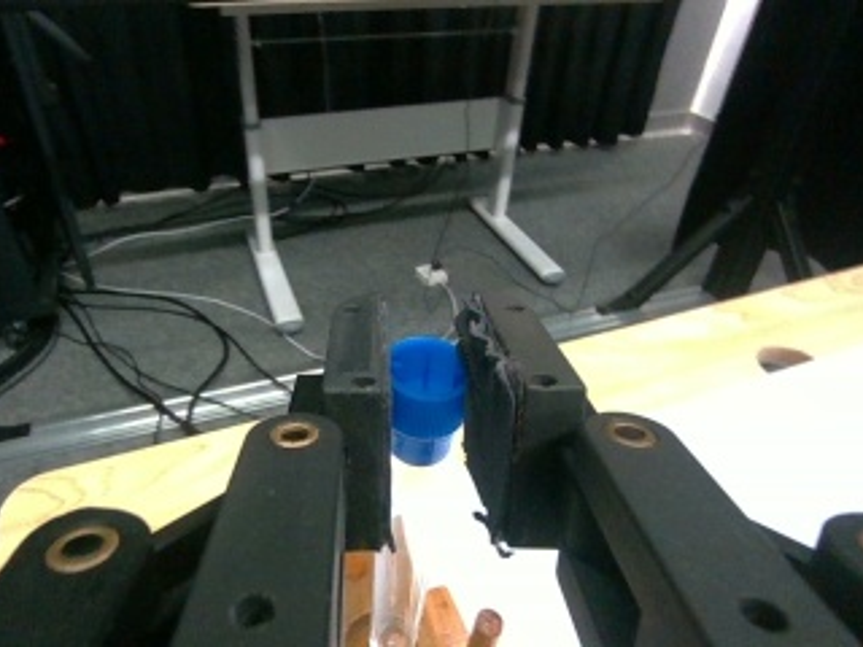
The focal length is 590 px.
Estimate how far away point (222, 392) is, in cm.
126.9
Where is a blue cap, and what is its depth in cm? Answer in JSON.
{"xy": [424, 357], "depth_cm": 10.0}
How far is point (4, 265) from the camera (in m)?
1.195
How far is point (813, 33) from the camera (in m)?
1.151
